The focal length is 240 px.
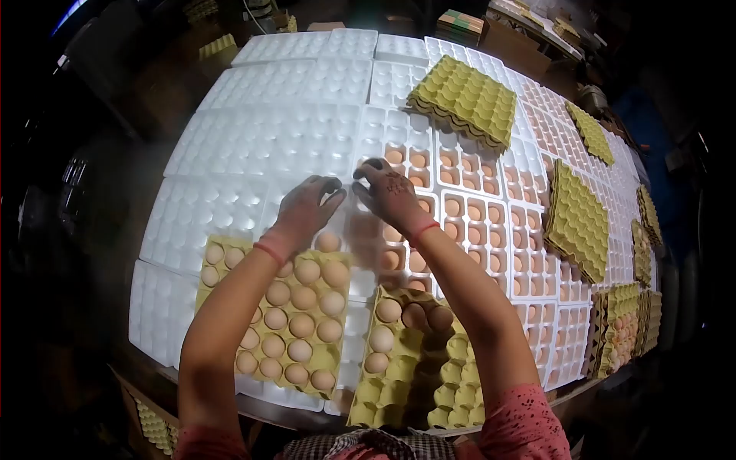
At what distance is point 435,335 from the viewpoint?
36.6 centimetres

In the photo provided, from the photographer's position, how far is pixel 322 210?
34.4 cm

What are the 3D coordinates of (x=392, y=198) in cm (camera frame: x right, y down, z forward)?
(5.1, -4.2, 34.5)

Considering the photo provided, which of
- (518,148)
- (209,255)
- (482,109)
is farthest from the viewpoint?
(518,148)

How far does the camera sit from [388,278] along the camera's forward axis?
43.8 cm

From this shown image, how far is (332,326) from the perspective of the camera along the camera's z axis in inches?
14.51

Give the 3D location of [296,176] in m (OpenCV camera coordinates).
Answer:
(-0.140, -0.113, 0.516)

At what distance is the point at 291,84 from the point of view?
61.8cm

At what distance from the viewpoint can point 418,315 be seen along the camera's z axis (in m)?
0.371

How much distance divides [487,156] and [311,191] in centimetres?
48.4

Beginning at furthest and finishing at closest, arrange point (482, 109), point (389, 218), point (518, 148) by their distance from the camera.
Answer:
point (518, 148) > point (482, 109) > point (389, 218)

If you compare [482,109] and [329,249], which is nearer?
[329,249]

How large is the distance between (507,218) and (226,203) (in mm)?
666

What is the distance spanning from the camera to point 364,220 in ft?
1.577

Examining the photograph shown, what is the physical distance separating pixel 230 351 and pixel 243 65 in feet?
3.047

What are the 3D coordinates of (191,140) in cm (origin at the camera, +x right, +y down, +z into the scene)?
(-50.5, -26.3, 55.0)

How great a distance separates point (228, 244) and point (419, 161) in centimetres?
47.6

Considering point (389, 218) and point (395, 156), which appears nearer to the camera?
point (389, 218)

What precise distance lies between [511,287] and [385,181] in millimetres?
379

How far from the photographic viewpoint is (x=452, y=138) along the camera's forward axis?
0.549 m

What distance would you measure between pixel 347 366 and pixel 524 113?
0.956 m

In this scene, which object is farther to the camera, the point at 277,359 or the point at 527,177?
the point at 527,177

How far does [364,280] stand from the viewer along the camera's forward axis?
1.630ft
